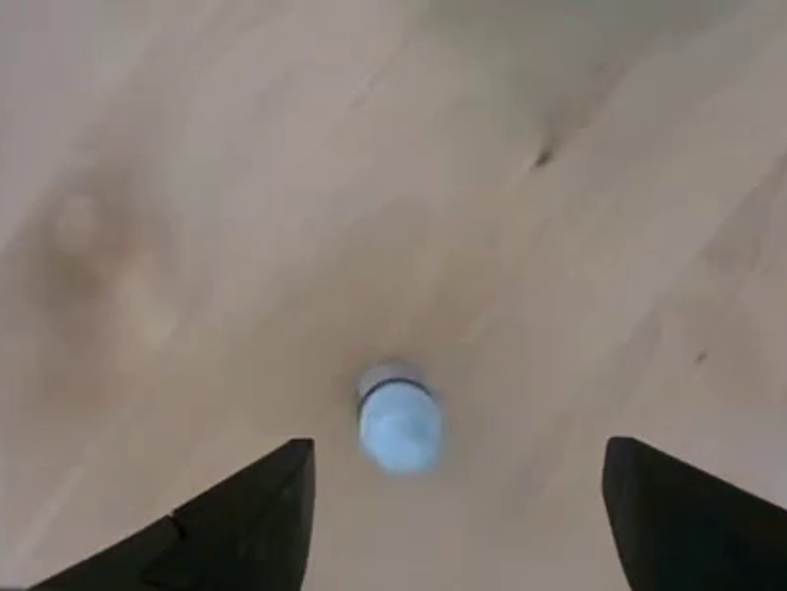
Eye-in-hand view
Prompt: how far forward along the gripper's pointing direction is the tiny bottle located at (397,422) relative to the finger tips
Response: Around 2.9 cm to go.

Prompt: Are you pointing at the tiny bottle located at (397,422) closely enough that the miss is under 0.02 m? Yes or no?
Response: Yes.

